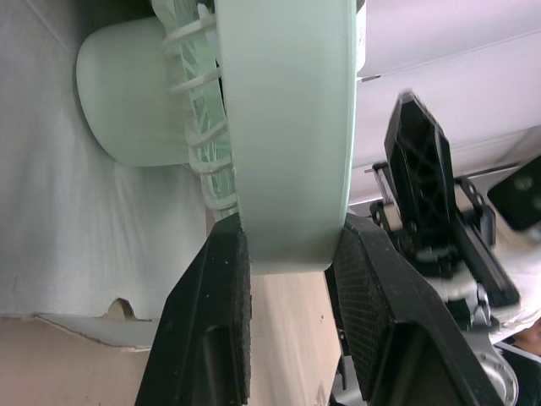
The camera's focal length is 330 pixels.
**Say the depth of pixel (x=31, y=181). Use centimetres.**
9.5 centimetres

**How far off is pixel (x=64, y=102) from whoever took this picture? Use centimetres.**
11.3 centimetres

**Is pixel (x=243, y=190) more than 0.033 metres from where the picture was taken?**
Yes

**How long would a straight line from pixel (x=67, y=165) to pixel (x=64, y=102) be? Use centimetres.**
2.3 centimetres

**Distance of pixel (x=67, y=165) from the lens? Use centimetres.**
10.9 centimetres

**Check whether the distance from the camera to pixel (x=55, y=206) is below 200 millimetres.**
Yes

